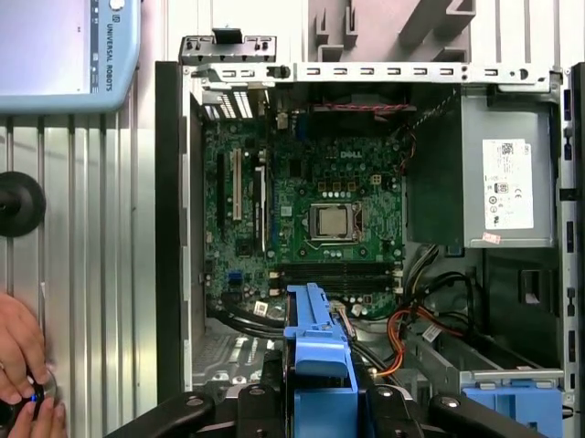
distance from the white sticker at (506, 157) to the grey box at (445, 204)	2.6 inches.
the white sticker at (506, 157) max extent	3.0 inches.
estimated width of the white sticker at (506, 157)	1.6 inches.
